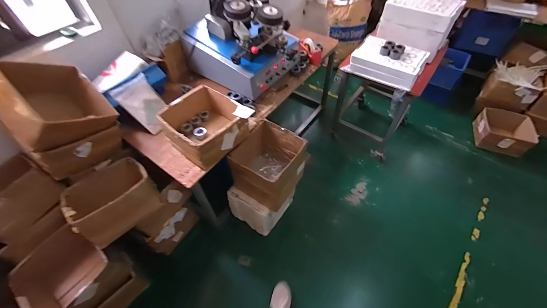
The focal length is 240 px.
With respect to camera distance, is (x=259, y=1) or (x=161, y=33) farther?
(x=161, y=33)

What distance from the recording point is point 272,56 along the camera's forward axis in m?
1.350

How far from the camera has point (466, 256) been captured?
1444mm

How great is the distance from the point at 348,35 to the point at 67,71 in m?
2.233

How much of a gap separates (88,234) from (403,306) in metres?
1.795

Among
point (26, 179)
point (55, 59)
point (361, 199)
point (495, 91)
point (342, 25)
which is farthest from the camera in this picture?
point (342, 25)

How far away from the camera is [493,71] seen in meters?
2.052

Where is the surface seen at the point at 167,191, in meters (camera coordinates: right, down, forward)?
(-0.545, 0.194, 1.233)

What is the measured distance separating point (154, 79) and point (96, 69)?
1.135 ft

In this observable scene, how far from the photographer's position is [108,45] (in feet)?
4.416

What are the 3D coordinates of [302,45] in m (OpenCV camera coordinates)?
(0.192, -0.727, 1.614)

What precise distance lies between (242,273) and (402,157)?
1.515 meters

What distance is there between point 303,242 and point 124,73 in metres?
1.692

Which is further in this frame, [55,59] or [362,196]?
[362,196]

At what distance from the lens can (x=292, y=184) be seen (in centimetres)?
132.0

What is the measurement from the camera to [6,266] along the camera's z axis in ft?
3.394

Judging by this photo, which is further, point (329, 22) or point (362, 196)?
point (329, 22)

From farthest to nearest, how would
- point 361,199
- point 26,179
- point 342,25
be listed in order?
point 342,25
point 361,199
point 26,179

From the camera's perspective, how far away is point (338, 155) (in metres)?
2.038

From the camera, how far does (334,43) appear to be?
179.5cm

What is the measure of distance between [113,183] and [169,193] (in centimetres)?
29.5

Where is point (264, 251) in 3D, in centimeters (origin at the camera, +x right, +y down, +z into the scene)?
(-5.6, 63.4, 157.1)

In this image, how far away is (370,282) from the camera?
184.7cm
